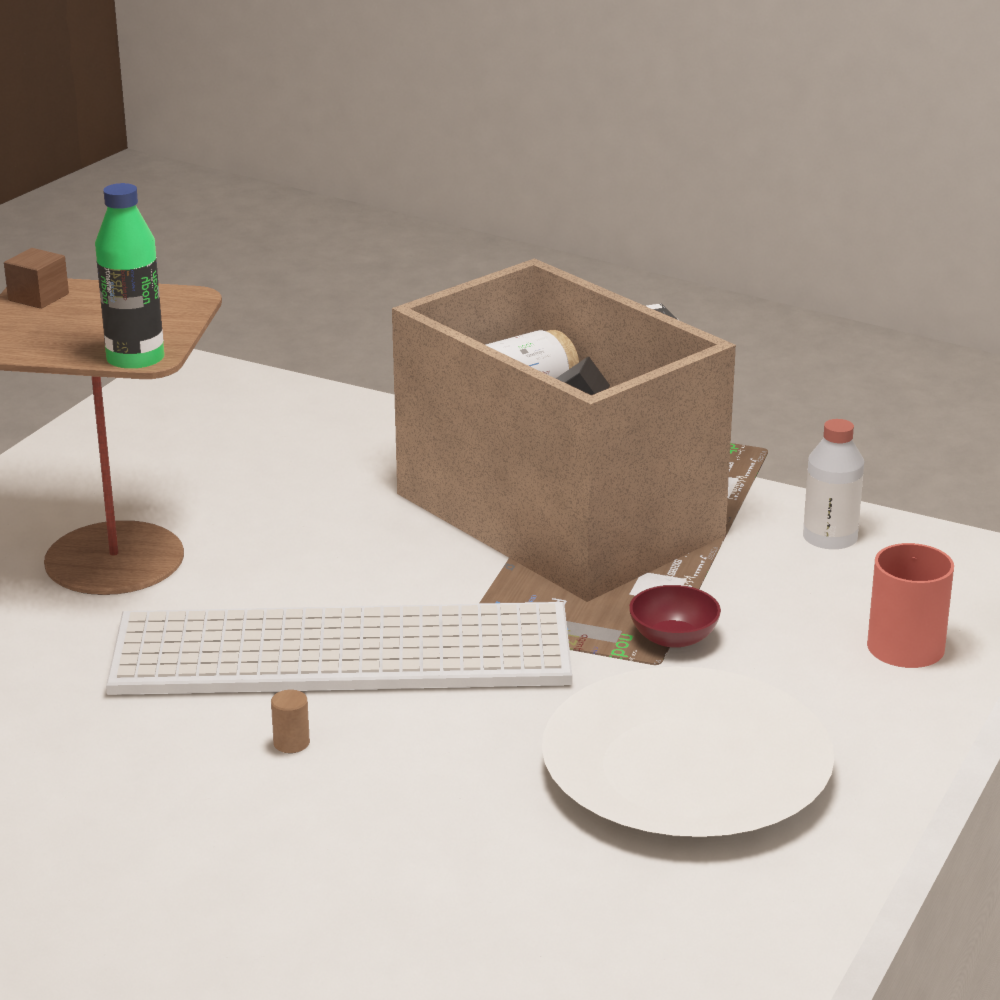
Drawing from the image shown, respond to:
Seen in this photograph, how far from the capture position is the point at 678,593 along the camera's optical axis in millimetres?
2158

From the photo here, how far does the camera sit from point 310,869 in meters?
1.827

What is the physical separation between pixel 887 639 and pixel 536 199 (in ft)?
10.328

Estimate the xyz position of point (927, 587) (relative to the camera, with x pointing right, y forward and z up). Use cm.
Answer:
(39.8, 204.7, -8.1)

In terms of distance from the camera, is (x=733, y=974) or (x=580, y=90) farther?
(x=580, y=90)

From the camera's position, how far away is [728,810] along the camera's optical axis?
188.9 cm

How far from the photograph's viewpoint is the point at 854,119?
4582mm

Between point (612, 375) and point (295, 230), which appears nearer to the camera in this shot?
point (612, 375)

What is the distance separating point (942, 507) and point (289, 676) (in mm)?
2245

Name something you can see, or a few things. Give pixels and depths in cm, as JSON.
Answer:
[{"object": "mug", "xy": [910, 605], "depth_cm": 205.7}, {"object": "bowl", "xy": [674, 614], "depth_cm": 215.7}]

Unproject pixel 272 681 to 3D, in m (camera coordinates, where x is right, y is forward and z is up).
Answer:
(-0.212, 2.047, -0.169)

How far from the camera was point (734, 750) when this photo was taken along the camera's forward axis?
1.966 metres

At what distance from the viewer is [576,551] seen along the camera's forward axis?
217.8 centimetres

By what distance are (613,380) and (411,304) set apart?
0.232 m

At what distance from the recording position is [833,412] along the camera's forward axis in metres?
4.392

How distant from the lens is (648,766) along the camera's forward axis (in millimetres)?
1945

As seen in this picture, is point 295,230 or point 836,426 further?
point 295,230

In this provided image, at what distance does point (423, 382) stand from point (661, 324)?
25.3 centimetres
